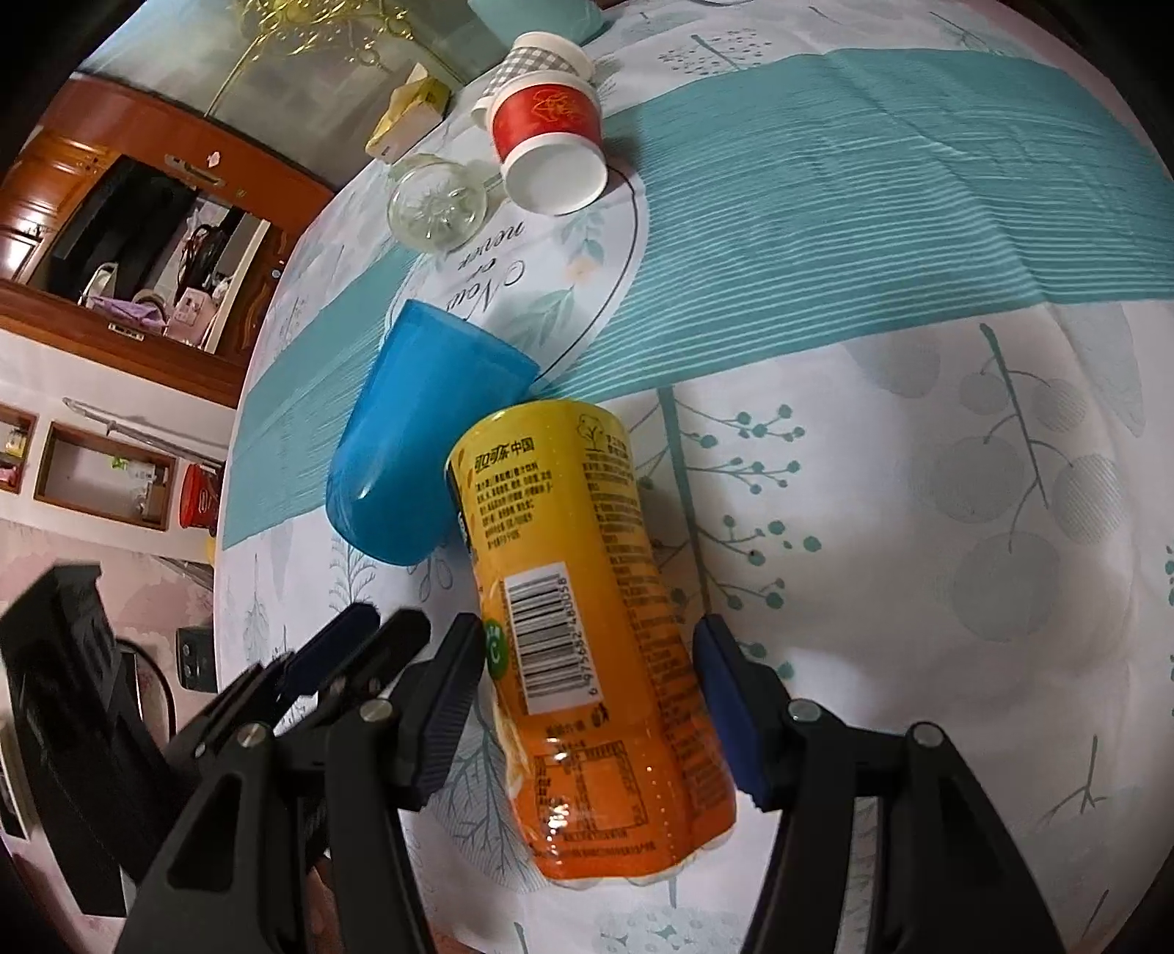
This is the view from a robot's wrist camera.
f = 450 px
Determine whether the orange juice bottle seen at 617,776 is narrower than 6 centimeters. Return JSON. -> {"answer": true}
